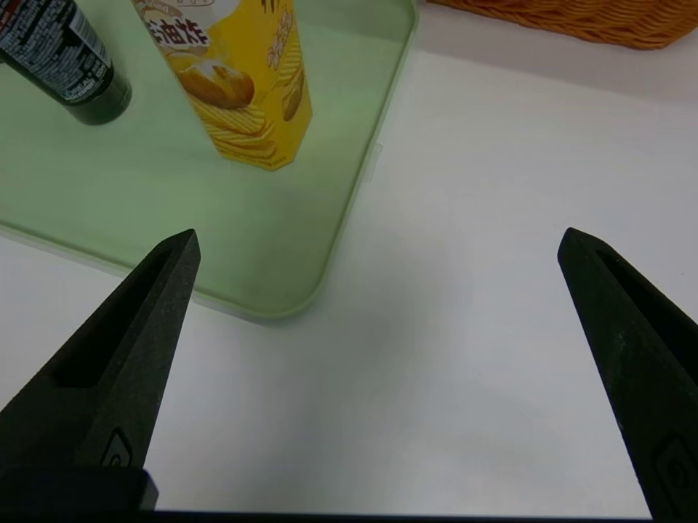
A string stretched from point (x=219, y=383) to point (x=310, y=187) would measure 14 centimeters.
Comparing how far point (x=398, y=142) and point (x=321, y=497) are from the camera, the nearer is point (x=321, y=497).
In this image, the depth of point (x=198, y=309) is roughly 30 centimeters.
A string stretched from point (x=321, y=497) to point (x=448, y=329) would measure 12 centimeters.
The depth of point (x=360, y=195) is 32 centimeters.
